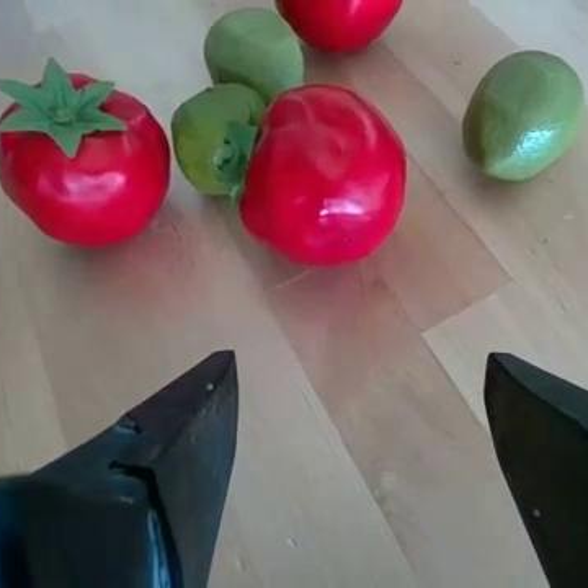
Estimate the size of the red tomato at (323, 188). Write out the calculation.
Real size ≈ 6.6 cm
Opposite edges: (299, 262), (355, 93)
Size in pixels = √((355 - 299)² + (262 - 93)²) = 178 px
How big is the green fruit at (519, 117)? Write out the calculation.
Real size ≈ 5.8 cm
Opposite edges: (474, 162), (570, 67)
Size in pixels = √((570 - 474)² + (162 - 67)²) = 135 px
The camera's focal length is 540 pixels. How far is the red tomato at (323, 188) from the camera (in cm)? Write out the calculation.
Distance from the camera = focal length · real size / size in pixels = 540 · 6.6 / 178 = 20.0 cm
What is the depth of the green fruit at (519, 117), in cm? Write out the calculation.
Distance from the camera = focal length · real size / size in pixels = 540 · 5.8 / 135 = 23.2 cm
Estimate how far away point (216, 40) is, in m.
0.257
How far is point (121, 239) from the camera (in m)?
0.227
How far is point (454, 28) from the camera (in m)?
0.304
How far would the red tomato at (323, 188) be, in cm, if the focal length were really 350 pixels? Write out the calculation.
Distance from the camera = focal length · real size / size in pixels = 350 · 6.6 / 178 = 13.0 cm
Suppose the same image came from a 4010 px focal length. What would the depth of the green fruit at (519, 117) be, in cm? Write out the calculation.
Distance from the camera = focal length · real size / size in pixels = 4010 · 5.8 / 135 = 172.3 cm
